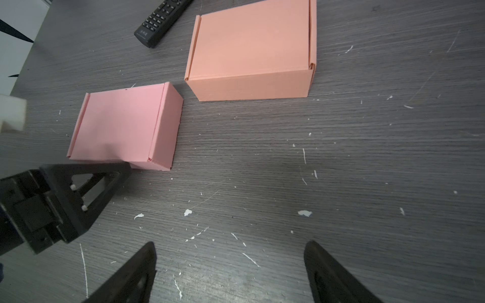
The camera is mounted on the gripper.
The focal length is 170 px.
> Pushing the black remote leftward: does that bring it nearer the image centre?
No.
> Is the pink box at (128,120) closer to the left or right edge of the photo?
Left.
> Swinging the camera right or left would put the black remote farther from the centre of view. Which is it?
Right.
